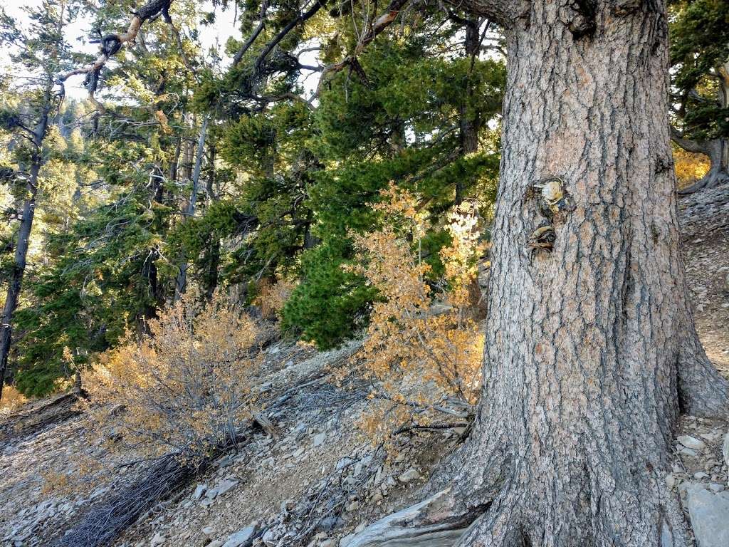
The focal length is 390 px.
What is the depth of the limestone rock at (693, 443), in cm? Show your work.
Opposite edges: (677, 438), (705, 446)
Real size ≈ 12.7 cm
Apparent size = √((705 − 677)² + (446 − 438)²) = 29 px
Distance from the camera = focal length × real size ÷ apparent size = 390 × 12.7 ÷ 29 = 170.8 cm
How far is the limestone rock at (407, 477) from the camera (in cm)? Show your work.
Opposite edges: (397, 480), (419, 471)
Real size ≈ 16.7 cm
Apparent size = √((419 − 397)² + (480 − 471)²) = 24 px
Distance from the camera = focal length × real size ÷ apparent size = 390 × 16.7 ÷ 24 = 271.4 cm
